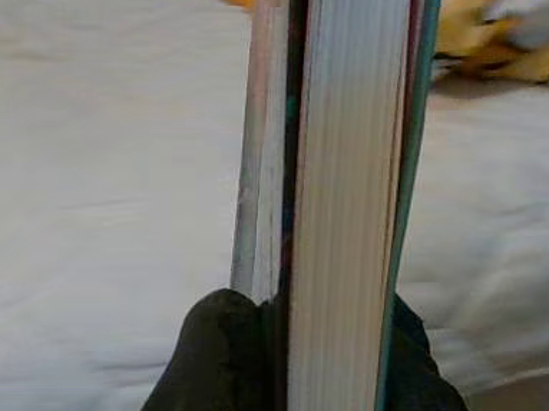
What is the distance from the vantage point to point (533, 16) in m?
0.524

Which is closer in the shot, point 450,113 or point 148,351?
point 148,351

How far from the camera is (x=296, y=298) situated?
6.2cm

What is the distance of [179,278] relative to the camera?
40.7 centimetres

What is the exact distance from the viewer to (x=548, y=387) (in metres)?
0.468

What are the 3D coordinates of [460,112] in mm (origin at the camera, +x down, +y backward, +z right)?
(-81, -524, 162)

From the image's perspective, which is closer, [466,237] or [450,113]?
[466,237]

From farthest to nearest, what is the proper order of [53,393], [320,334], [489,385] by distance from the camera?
[489,385] → [53,393] → [320,334]

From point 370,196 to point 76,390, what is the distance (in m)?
0.353

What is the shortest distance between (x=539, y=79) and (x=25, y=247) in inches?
18.53

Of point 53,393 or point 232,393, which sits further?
point 53,393

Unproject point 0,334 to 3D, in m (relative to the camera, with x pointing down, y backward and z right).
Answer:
(0.088, -0.379, -0.188)

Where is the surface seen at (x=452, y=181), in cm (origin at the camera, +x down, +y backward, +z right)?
(-1.8, -46.0, 13.7)

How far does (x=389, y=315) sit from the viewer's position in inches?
2.50

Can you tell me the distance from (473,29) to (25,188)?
0.418m

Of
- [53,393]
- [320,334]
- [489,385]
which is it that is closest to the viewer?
[320,334]

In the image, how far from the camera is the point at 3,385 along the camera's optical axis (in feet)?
1.178

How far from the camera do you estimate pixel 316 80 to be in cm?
6.4

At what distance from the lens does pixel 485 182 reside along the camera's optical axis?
45.9cm

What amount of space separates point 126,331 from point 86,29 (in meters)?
0.650

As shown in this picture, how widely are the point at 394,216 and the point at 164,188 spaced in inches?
17.34

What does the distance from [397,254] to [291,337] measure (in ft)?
0.049

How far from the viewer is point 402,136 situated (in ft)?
0.211
